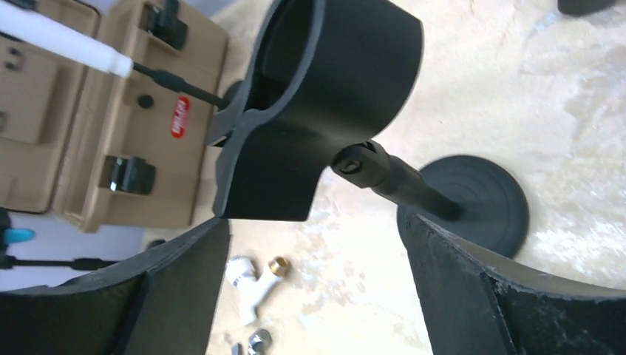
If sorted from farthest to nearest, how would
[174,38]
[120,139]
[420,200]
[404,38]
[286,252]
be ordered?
[174,38] → [120,139] → [286,252] → [420,200] → [404,38]

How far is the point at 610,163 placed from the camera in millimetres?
223

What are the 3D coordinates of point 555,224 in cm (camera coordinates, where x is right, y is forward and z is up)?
(18.4, 23.7, -3.6)

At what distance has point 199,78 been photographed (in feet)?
2.02

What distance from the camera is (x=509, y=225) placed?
244mm

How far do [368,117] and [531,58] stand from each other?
0.25 m

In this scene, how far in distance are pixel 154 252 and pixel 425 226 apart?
95 mm

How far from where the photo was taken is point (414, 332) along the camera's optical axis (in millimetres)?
292

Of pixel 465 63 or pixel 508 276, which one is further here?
pixel 465 63

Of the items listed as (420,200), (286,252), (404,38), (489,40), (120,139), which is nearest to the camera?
(404,38)

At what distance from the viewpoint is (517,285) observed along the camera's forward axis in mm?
67

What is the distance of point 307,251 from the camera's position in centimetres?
40.2

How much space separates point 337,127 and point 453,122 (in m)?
0.24

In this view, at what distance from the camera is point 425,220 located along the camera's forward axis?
0.13 meters

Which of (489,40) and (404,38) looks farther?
(489,40)

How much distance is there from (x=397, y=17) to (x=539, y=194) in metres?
0.22

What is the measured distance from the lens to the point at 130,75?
50.4 cm

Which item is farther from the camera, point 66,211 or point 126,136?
point 66,211

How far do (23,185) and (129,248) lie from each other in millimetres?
264

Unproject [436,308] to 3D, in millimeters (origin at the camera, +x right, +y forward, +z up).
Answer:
(42, 108, -45)

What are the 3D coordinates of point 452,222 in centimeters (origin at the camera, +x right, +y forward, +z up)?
(12.0, 27.2, -3.8)

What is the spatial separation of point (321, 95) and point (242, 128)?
0.04 m

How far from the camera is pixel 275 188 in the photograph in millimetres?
129
